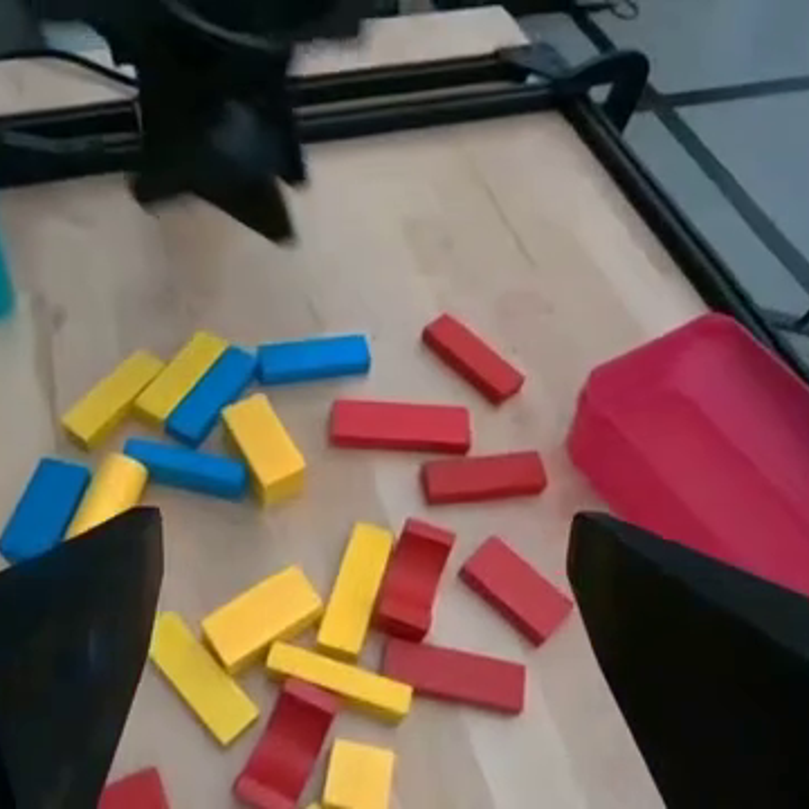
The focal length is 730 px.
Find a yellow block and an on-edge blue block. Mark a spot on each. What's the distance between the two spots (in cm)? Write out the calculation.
Yellow block: pixel (266, 616), depth: about 38.8 cm
On-edge blue block: pixel (225, 380), depth: about 49.0 cm
Gap in the image plane: about 13.4 cm
Depth gap = 49.0 - 38.8 = 10.2 cm
Straight-line distance = sqrt(gap in the image plane^2 + depth gap^2) = sqrt(13.4^2 + 10.2^2) = 16.8 cm
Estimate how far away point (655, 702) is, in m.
0.086
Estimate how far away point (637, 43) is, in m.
2.325
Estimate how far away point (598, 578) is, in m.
0.099
